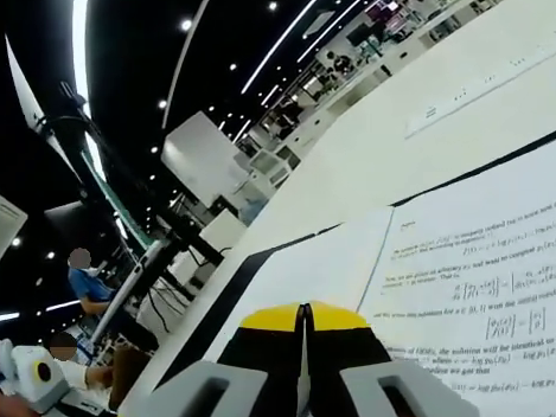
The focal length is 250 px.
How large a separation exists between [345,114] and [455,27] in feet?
13.168

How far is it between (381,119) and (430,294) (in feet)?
1.293

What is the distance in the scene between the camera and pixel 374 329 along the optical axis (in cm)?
9.9

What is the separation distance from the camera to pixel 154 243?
0.431 meters

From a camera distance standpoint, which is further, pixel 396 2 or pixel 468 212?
pixel 396 2

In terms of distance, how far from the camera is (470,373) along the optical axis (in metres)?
0.047

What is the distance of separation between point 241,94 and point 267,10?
2.129 meters

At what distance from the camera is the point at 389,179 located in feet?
0.706

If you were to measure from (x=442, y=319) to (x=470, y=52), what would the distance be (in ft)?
1.429

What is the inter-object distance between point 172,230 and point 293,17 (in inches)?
199.85

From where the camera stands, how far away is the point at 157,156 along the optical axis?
4.794m

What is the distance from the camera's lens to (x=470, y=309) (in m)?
0.065

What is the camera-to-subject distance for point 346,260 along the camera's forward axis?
0.166 meters

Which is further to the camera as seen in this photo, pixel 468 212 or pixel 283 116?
pixel 283 116

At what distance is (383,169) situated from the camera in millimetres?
242

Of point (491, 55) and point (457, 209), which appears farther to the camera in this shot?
point (491, 55)

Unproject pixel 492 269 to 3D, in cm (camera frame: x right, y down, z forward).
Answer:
(8.0, 2.5, 6.7)

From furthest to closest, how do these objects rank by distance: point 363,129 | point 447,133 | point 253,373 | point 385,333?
point 363,129
point 447,133
point 385,333
point 253,373

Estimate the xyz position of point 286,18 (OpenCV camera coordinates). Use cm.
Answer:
(7.6, -366.9, 383.4)

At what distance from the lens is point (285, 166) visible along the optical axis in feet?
10.349

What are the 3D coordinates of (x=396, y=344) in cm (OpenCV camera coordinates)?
(4.6, 5.6, 8.2)

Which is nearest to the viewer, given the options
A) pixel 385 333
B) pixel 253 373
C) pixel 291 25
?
pixel 253 373

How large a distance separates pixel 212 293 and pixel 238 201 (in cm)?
393.5
